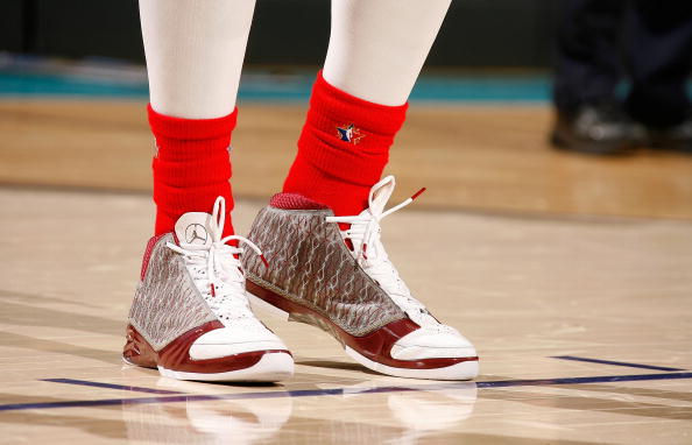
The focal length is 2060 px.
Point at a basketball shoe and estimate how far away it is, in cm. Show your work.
Pixel: (350, 288)
Opposite edges: (259, 213), (464, 379)
Size in pixels = √((464 − 259)² + (379 − 213)²) = 264 px
Actual size ≈ 28.3 cm
Depth = focal length × actual size / size in pixels = 2060 × 28.3 / 264 = 220.8 cm
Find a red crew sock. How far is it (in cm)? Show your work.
Pixel: (343, 148)
Opposite edges: (322, 203), (361, 99)
Size in pixels = √((361 − 322)² + (203 − 99)²) = 111 px
Actual size ≈ 12.0 cm
Depth = focal length × actual size / size in pixels = 2060 × 12.0 / 111 = 222.7 cm
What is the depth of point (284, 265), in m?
2.26
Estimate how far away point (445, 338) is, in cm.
214.1
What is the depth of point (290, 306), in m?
2.27
